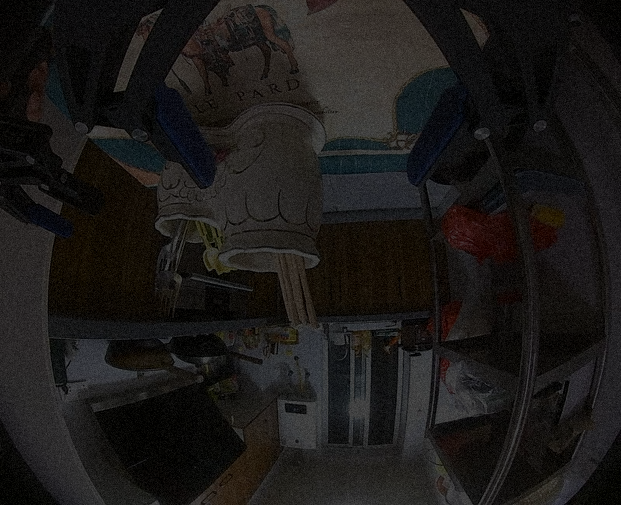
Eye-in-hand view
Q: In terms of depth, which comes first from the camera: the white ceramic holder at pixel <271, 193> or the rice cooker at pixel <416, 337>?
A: white ceramic holder
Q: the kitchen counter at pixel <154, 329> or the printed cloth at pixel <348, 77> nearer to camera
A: printed cloth
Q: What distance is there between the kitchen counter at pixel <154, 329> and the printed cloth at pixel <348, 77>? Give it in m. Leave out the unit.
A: 0.666
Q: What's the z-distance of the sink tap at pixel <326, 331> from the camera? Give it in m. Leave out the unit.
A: 1.938
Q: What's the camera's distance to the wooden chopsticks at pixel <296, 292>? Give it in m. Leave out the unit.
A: 0.222
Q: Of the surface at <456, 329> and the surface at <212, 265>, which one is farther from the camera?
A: surface at <456, 329>
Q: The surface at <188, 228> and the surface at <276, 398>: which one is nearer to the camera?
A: surface at <188, 228>
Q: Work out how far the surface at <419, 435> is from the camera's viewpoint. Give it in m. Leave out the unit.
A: 1.528
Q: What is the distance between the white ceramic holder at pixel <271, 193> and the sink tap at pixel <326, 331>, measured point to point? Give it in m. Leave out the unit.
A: 1.924
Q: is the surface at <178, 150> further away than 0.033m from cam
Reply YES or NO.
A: YES
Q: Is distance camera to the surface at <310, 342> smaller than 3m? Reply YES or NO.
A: YES
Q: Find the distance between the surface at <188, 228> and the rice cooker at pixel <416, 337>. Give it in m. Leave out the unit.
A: 1.667
